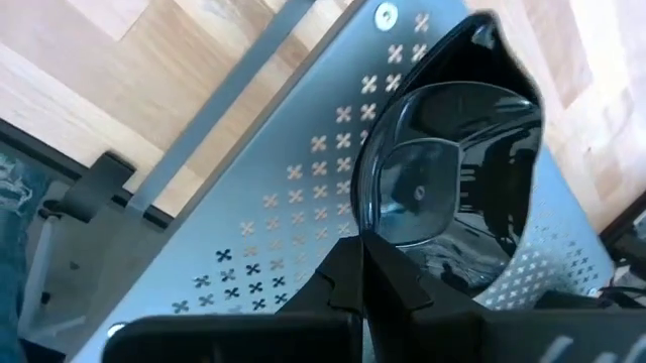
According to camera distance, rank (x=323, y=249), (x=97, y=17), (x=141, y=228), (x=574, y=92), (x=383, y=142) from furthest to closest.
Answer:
(x=574, y=92)
(x=141, y=228)
(x=97, y=17)
(x=323, y=249)
(x=383, y=142)

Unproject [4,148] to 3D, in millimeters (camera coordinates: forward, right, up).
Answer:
(233, -232, 26)

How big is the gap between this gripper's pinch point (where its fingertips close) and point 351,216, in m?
0.053

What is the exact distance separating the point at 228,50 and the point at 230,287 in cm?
18.4

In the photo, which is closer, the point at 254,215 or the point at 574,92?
the point at 254,215

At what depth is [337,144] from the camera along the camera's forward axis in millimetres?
144

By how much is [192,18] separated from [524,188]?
0.241 metres

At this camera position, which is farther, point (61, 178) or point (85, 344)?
point (61, 178)

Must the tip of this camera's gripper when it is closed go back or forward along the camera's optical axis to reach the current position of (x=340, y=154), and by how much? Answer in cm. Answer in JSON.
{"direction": "forward", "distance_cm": 3.7}

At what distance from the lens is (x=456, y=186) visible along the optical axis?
14.1cm

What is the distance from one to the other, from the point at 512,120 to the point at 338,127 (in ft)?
0.236

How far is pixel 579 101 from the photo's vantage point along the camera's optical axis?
39.8cm

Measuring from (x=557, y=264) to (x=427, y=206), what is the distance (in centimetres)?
17.5

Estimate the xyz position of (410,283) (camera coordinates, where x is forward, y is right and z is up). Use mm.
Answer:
(68, 18, -21)

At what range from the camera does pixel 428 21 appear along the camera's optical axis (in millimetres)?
134

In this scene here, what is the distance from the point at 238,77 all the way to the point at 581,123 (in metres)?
0.428

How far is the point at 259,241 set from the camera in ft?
0.494

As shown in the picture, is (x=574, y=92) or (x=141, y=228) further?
(x=574, y=92)

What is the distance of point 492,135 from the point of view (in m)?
0.136

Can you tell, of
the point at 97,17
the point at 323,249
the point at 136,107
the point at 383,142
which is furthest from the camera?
the point at 136,107

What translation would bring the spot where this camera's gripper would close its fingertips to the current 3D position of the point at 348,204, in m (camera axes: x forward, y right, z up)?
(0.050, 0.001, 0.010)

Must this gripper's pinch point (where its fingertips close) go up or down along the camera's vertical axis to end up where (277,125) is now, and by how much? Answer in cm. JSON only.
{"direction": "up", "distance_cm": 4.3}

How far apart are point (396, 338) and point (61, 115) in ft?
0.913

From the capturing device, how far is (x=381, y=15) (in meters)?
0.127

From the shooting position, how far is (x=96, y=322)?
14.8 cm

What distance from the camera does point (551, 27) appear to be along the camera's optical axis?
340 millimetres

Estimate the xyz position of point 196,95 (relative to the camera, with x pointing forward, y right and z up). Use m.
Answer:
(0.258, -0.103, 0.071)
